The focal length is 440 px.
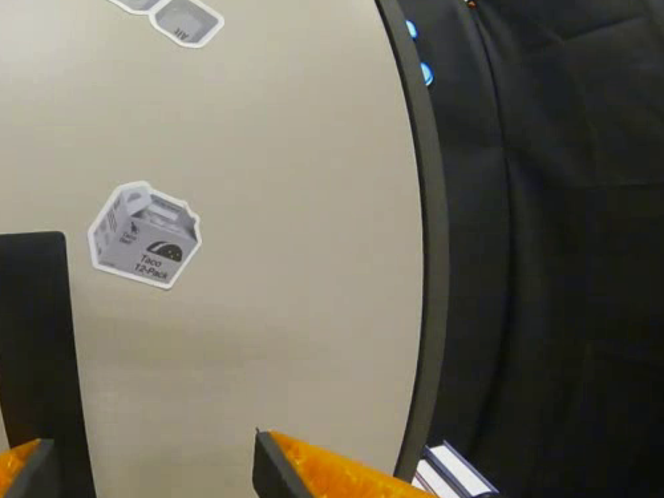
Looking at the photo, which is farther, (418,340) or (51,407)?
(418,340)

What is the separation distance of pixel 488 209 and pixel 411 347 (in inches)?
32.49

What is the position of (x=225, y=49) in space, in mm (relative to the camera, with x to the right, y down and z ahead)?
(-51, -131, 220)

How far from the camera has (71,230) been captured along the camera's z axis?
189 mm

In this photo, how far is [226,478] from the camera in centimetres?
23.3

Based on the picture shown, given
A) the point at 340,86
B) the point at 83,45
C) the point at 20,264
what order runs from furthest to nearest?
1. the point at 340,86
2. the point at 83,45
3. the point at 20,264

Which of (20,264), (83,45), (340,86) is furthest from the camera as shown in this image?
(340,86)

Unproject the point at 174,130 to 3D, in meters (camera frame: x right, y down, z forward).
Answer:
(-0.080, -0.073, 0.209)

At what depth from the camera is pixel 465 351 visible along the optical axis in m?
1.007

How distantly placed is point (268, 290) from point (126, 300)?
0.255 feet

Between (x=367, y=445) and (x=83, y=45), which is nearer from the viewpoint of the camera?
(x=83, y=45)

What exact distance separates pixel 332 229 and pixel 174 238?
0.295 feet

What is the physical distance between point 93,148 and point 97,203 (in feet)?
0.114

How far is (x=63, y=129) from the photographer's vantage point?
0.185 m

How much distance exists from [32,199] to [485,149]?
102.6 centimetres

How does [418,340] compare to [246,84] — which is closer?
[246,84]

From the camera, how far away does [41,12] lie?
175 mm

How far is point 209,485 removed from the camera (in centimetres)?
22.9

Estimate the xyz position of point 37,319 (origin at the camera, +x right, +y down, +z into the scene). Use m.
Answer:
(-0.130, 0.038, 0.157)

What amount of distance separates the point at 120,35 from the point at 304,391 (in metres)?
0.262

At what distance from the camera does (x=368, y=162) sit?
0.841ft

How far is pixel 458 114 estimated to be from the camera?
984mm

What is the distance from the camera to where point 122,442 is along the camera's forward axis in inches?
8.05
